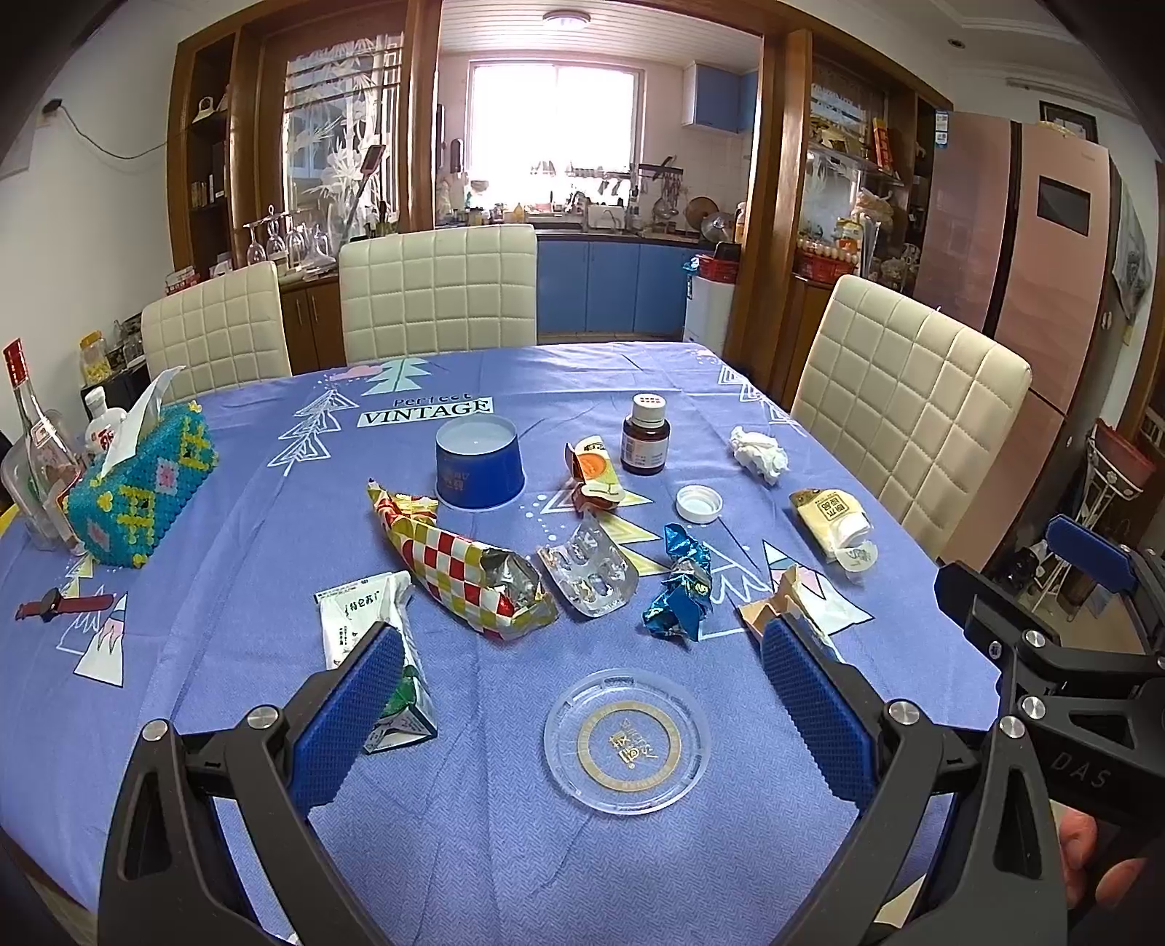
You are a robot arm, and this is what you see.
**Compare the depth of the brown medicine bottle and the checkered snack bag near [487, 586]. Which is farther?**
The brown medicine bottle

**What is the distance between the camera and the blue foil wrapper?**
About 26.7 cm

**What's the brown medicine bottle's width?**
About 4.3 cm

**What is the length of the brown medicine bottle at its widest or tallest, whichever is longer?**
About 7.7 cm

